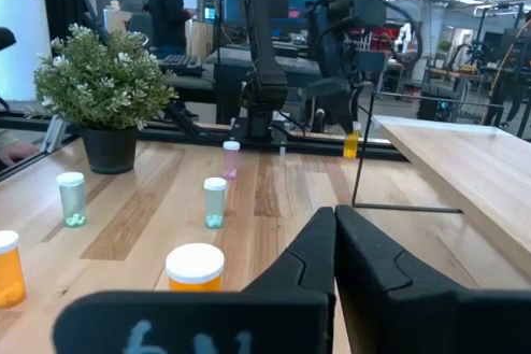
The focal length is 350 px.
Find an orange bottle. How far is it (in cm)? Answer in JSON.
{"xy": [195, 268], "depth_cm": 26.6}
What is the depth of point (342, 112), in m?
0.568
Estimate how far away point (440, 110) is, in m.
4.103
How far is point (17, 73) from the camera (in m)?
3.287
